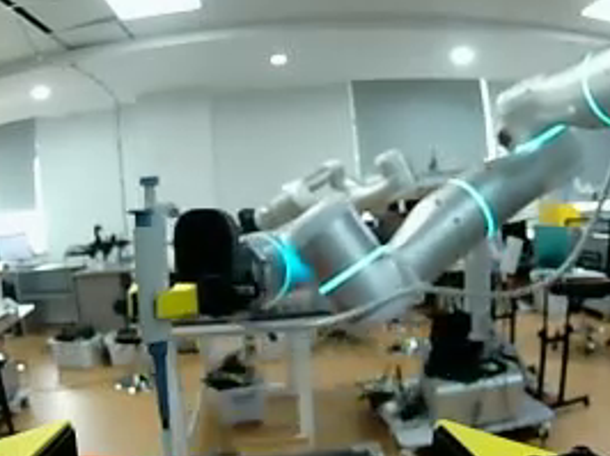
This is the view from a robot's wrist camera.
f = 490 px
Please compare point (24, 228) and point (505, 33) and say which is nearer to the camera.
Point (505, 33).
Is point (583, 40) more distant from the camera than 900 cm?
No.
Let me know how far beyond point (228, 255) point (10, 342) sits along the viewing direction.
367 cm.
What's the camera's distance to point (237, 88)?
522 cm.
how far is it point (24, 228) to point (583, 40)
639 cm.
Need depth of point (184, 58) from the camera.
402 cm.
